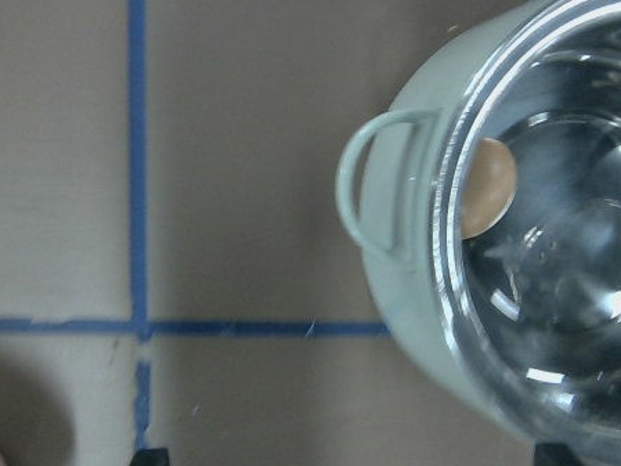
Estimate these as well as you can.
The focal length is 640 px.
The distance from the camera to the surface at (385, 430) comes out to 412 mm.
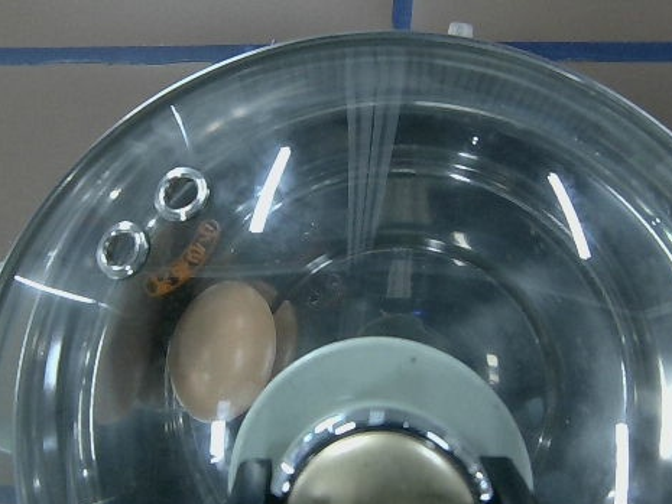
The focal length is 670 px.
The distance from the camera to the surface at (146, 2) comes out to 357 mm.
